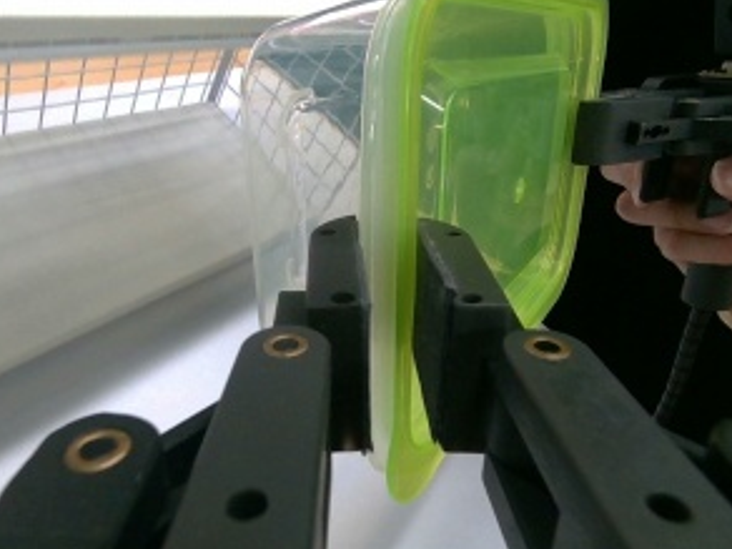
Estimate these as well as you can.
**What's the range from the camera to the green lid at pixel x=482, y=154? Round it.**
approx. 19 centimetres

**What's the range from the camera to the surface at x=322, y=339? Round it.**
approx. 7 centimetres

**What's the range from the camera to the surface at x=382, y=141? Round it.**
approx. 10 centimetres

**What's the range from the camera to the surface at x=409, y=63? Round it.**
approx. 10 centimetres

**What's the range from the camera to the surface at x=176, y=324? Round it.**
approx. 36 centimetres

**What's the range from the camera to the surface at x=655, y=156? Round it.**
approx. 22 centimetres

